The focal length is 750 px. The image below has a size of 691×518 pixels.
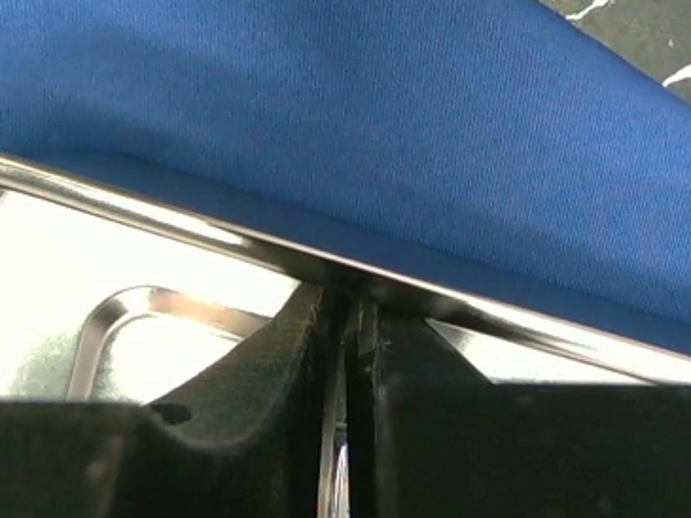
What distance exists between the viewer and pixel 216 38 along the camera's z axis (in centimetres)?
13.6

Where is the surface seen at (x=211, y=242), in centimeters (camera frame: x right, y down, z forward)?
(-2.0, -0.3, 11.2)

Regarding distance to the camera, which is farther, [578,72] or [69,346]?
[69,346]

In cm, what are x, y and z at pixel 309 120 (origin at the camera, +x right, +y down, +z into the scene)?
(-0.7, -2.7, 14.0)

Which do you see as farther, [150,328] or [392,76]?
[150,328]

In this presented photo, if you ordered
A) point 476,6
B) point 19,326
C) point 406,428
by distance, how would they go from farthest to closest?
point 19,326 > point 476,6 > point 406,428

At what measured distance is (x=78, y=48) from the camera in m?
0.139

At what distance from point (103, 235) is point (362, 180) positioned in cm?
5.2

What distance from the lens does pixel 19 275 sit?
0.152 metres

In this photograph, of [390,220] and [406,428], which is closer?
[406,428]

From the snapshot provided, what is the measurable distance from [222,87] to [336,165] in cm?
2.6

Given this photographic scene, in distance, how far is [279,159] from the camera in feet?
0.470

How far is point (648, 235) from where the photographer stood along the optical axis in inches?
5.64

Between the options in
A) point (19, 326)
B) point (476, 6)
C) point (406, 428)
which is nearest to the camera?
point (406, 428)

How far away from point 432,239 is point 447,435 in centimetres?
11.2

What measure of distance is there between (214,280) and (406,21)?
0.207 feet

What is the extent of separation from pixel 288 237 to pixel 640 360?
6.0 centimetres

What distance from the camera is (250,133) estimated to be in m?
0.142

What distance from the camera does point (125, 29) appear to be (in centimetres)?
13.7

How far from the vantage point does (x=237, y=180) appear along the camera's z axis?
0.145 metres

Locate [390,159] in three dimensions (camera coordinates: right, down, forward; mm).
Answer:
(9, -19, 142)

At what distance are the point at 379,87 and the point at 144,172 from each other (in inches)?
1.77

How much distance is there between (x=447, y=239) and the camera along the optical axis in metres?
0.146
